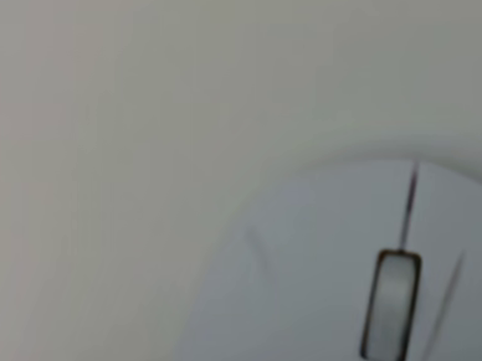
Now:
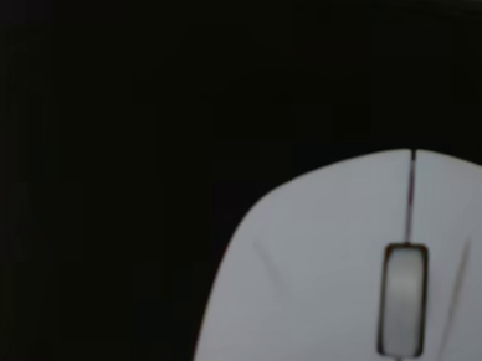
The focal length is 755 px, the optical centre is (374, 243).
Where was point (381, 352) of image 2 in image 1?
moved
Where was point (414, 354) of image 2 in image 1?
moved
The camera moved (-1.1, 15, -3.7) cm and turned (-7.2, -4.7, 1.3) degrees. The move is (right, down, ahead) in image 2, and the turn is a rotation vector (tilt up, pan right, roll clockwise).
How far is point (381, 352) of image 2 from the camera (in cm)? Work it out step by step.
Match in image 1: it moved, so can't triangulate
Depth by eye ≈ 11.6 cm
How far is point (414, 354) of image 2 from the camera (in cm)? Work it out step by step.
Match in image 1: it moved, so can't triangulate
Depth by eye ≈ 11.5 cm
